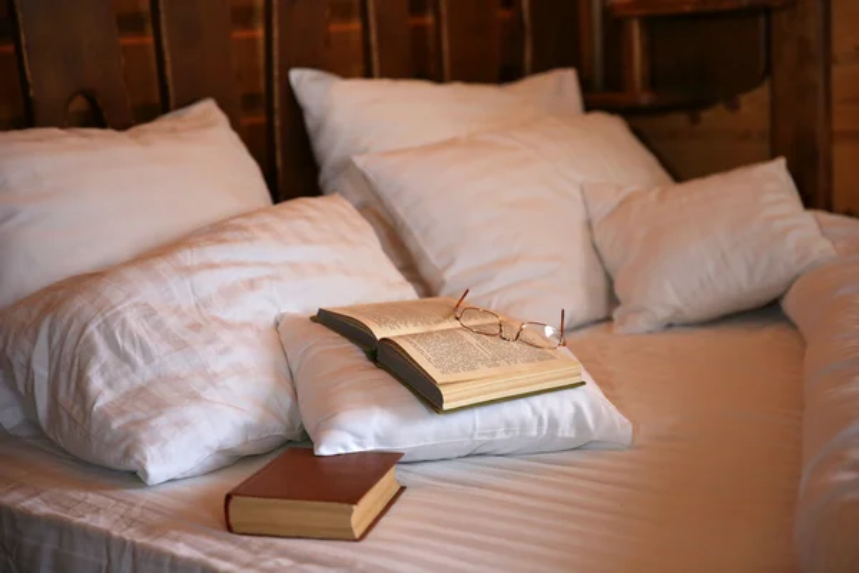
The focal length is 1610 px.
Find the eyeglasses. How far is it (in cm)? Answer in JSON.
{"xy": [497, 327], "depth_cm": 185.0}
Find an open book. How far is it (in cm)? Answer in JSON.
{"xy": [450, 353], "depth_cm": 172.0}
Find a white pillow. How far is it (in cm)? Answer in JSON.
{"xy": [413, 426], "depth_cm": 169.2}
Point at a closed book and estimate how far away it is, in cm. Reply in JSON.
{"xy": [314, 494], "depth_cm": 155.9}
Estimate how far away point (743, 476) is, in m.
1.667
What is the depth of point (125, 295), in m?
1.786
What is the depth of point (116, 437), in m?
1.699
